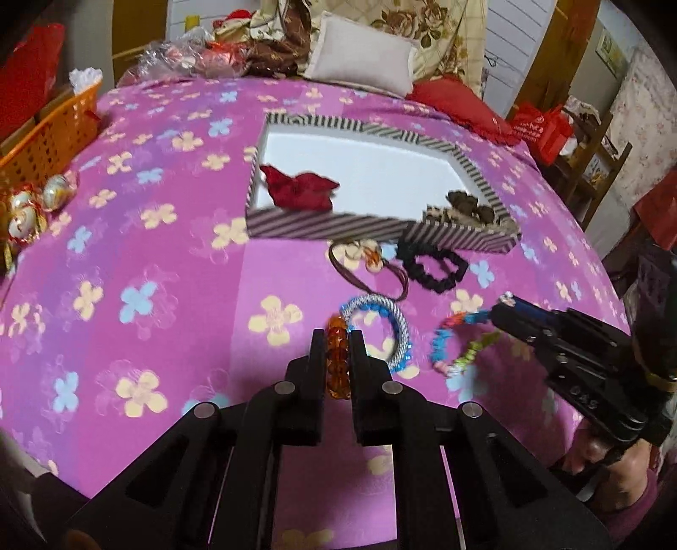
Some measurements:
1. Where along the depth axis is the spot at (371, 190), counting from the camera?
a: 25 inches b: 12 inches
b
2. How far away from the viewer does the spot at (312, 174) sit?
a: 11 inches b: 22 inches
a
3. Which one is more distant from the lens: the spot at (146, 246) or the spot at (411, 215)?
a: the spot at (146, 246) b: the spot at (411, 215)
b
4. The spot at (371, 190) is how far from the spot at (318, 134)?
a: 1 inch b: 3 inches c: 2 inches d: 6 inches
d
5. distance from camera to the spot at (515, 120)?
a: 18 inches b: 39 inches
b
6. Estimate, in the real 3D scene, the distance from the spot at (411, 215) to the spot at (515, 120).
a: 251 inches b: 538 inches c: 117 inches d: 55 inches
d
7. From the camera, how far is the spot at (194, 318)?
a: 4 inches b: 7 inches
b
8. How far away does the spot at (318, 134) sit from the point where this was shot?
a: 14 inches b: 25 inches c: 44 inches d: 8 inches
a
